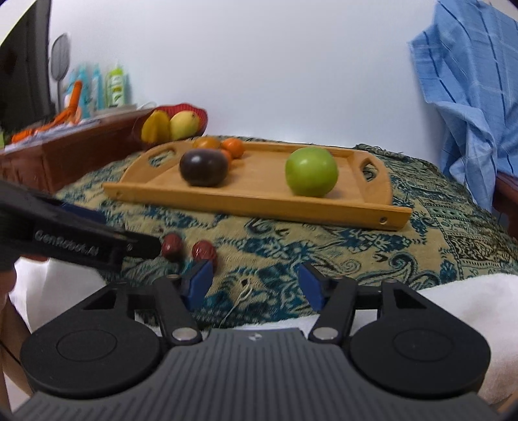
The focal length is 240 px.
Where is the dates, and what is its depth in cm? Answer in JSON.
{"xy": [204, 251], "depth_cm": 18.9}
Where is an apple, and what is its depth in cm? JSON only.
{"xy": [311, 176], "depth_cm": 24.6}
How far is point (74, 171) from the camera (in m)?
0.475
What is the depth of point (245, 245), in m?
0.220
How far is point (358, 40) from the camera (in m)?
0.571
